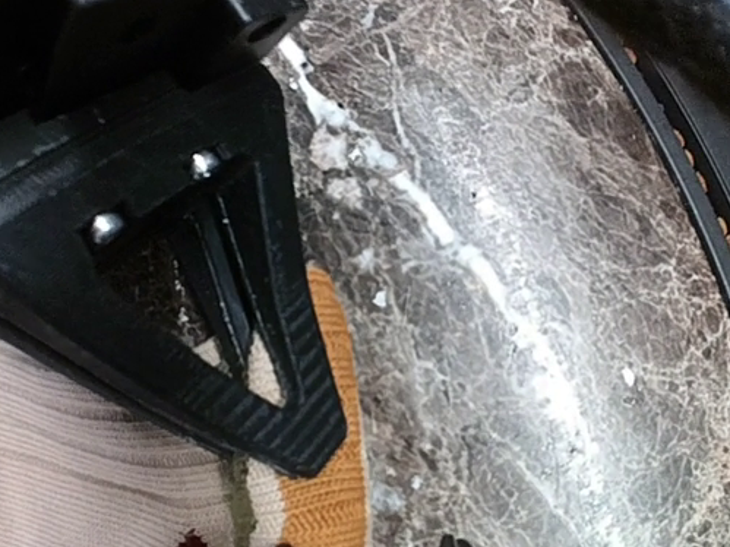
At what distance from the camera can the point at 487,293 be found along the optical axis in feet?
0.42

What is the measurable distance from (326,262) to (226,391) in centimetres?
5.4

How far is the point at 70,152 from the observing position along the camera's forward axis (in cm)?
6.4

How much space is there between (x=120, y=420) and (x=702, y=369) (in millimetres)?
163

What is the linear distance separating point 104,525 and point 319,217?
4.11 inches

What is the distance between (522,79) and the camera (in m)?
0.14

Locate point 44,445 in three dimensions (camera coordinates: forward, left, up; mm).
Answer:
(119, 93, -49)

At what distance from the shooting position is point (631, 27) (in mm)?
149

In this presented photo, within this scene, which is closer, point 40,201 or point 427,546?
point 40,201

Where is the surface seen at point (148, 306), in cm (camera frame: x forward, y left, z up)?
(13.0, 6.0, -0.9)

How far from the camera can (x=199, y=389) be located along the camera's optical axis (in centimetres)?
8.1

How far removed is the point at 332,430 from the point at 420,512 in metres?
0.04

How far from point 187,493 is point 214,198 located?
0.243 feet

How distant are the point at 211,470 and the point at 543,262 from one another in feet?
0.34

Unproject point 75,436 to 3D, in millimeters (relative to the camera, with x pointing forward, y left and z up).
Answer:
(119, 81, -45)

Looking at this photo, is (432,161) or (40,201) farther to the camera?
(432,161)

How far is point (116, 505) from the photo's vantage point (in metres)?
0.11

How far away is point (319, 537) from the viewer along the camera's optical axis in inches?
3.58

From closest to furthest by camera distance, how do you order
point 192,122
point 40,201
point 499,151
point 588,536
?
point 40,201
point 192,122
point 588,536
point 499,151

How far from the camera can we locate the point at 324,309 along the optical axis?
0.383 ft

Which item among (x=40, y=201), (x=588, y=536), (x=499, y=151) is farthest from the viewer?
(x=499, y=151)

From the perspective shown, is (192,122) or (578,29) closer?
(192,122)

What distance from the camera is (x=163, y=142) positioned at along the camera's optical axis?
76mm
